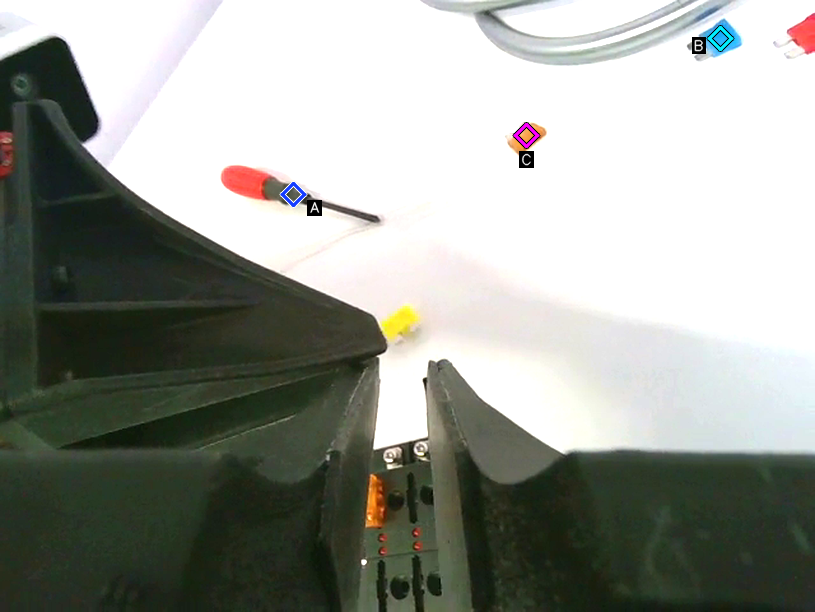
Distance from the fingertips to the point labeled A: 9 inches.
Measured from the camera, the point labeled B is 9 inches away.
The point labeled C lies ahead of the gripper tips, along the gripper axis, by 7 inches.
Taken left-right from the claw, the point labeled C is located 3 inches to the right.
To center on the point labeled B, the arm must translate right.
